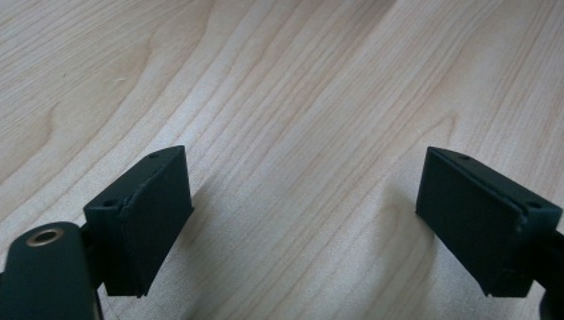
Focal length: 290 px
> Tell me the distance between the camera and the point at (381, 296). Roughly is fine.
9 centimetres
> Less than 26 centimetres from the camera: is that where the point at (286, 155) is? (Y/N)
Y
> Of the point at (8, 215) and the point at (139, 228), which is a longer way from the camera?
The point at (8, 215)
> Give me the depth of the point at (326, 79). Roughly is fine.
13 centimetres
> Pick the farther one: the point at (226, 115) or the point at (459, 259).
The point at (226, 115)
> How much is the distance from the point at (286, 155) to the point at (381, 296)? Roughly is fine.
6 centimetres
